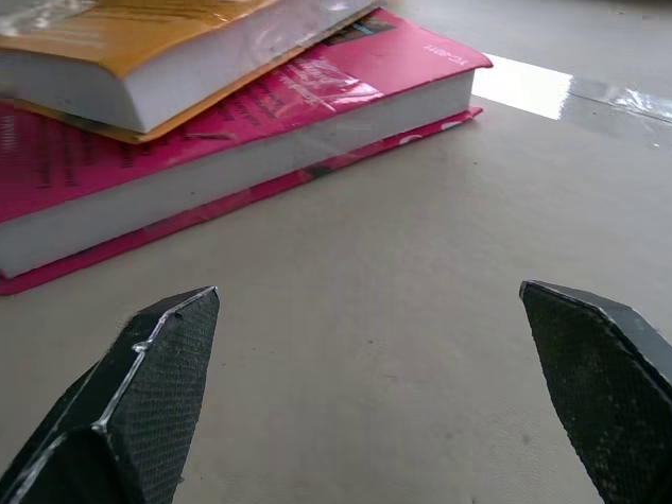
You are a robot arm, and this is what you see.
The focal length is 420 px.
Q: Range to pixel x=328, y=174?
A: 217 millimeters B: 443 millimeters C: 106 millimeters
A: A
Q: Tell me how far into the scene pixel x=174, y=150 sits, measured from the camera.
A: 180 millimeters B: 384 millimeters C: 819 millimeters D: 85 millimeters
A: A
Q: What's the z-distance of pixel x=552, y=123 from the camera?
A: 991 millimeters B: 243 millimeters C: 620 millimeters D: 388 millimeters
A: B
